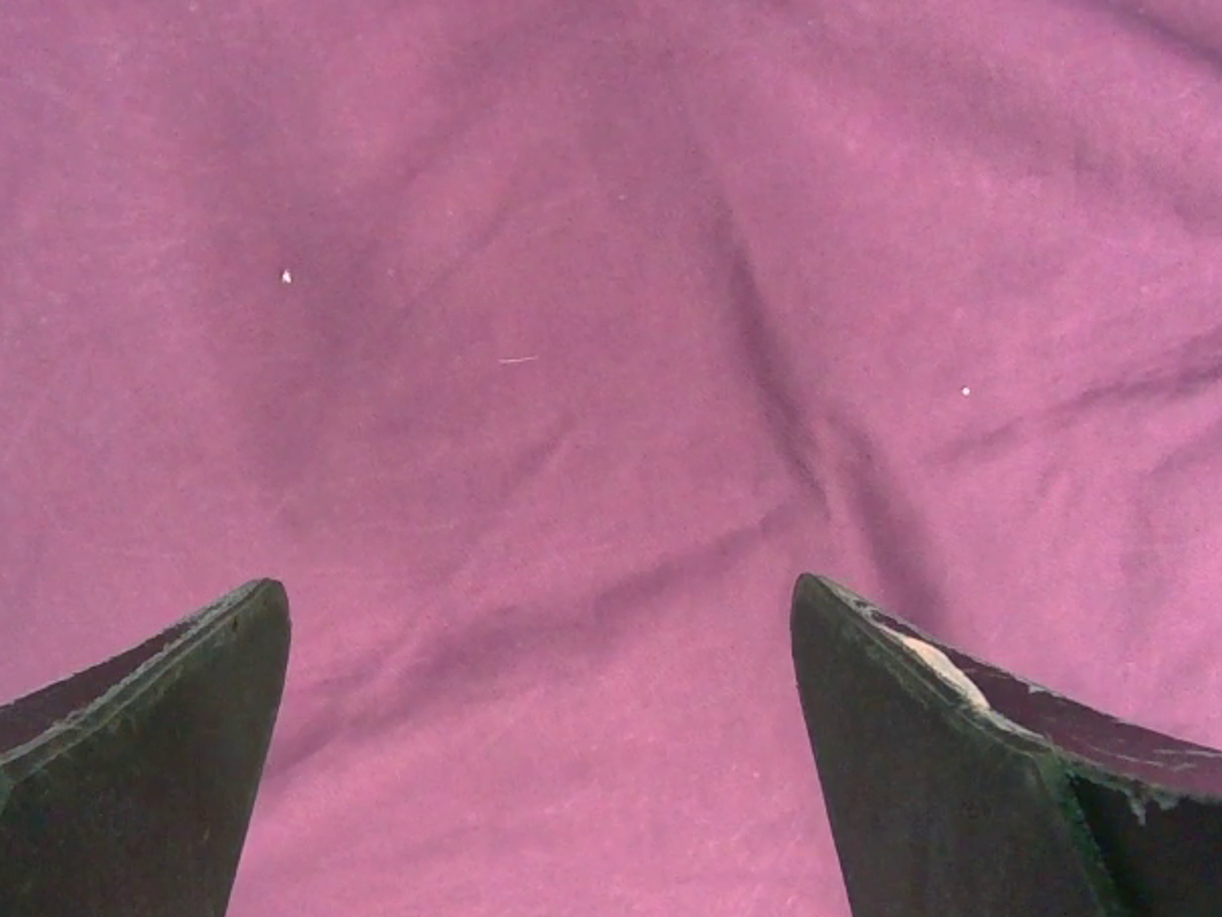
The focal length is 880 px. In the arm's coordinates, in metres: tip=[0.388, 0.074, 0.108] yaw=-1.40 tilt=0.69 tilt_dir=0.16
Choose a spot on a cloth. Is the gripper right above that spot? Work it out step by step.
Cloth: pixel (524, 318)
Going straight down, the gripper lands at: (535, 487)
Error right in the image ≈ -0.002 m
Error up in the image ≈ 0.046 m
Image right, in the arm's axes = (cos(yaw), sin(yaw)) = (cos(-1.40), sin(-1.40)) = (0.170, -0.985)
Image up, in the arm's axes = (-sin(yaw), cos(yaw)) = (0.985, 0.170)
Move = error right * image right + error up * image up = -0.002 * (0.170, -0.985) + 0.046 * (0.985, 0.170) = (0.045, 0.010) m
New position = tip + move = (0.388, 0.074) + (0.045, 0.010) = (0.433, 0.084) m
Length of the move = sqrt(0.045^2 + 0.010^2) = 0.046 m
Lined up (within 0.02 m)? 0.046 >= 0.02, so no
